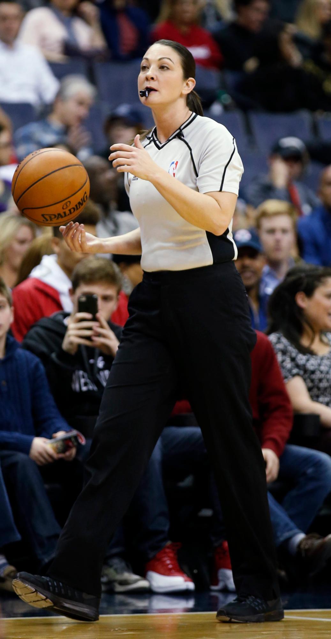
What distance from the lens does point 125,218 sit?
13.5 meters

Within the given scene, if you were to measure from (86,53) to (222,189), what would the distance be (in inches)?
593

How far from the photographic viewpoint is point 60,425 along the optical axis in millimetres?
8648

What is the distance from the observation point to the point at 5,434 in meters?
8.30

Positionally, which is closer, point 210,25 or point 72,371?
point 72,371

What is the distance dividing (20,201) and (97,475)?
1057 mm

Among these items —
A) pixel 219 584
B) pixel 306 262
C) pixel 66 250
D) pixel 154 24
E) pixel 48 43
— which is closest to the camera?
pixel 219 584

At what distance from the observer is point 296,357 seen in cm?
979

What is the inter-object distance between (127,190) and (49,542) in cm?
198

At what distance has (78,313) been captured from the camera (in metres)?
8.70

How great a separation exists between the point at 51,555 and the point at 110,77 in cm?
1266

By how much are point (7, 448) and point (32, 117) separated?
981cm

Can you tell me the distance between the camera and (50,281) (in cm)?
999

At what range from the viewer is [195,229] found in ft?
19.8

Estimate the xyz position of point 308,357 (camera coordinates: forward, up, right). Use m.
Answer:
(9.83, -0.20, 0.78)

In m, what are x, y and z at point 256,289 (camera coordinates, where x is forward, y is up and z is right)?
(12.32, 0.20, 0.62)

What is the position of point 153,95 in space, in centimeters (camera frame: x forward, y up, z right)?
(602, 75, -4)

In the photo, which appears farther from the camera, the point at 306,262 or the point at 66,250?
the point at 306,262

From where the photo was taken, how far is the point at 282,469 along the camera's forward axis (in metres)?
9.22

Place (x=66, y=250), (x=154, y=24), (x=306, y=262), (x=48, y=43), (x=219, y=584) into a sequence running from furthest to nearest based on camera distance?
1. (x=154, y=24)
2. (x=48, y=43)
3. (x=306, y=262)
4. (x=66, y=250)
5. (x=219, y=584)

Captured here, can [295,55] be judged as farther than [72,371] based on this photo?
Yes

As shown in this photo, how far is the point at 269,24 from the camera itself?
72.0 ft

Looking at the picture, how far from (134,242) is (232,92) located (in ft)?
49.3
